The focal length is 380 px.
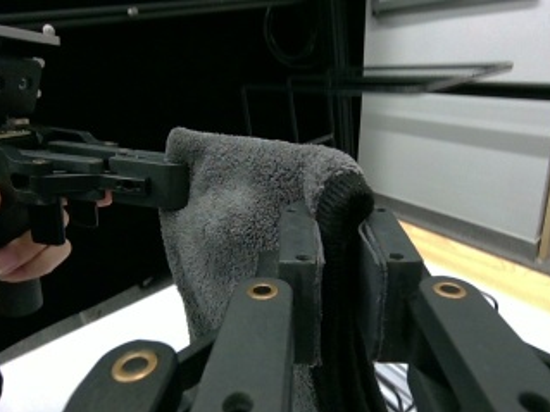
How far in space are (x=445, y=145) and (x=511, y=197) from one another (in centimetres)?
32.2

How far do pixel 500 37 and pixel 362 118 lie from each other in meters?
0.71

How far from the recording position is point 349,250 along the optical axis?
92 millimetres

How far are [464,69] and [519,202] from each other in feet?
1.75

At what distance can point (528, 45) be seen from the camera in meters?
1.13

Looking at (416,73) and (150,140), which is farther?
(416,73)

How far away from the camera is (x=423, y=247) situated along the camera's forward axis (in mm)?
554

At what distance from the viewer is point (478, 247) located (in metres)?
1.48

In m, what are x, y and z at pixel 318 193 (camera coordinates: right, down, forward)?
(0.011, -0.003, 0.092)

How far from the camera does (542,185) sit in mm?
1257

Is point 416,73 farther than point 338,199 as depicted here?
Yes

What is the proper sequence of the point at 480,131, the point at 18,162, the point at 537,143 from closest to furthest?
the point at 18,162 → the point at 537,143 → the point at 480,131

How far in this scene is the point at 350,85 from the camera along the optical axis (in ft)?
4.52

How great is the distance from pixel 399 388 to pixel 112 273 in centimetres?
126.0

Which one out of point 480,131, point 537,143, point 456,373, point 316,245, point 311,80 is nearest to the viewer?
point 456,373

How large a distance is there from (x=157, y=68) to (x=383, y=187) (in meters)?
1.16

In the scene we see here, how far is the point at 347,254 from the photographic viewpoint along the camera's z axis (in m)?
0.09

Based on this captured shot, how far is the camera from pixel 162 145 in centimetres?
129.3

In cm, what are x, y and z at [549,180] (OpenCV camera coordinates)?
(96.0, -9.1, 124.3)

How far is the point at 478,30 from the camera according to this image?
1231mm

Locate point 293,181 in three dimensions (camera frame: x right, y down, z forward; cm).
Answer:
(0.6, -0.7, 11.4)

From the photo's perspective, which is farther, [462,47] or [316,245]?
[462,47]

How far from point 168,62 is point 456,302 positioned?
4.285ft
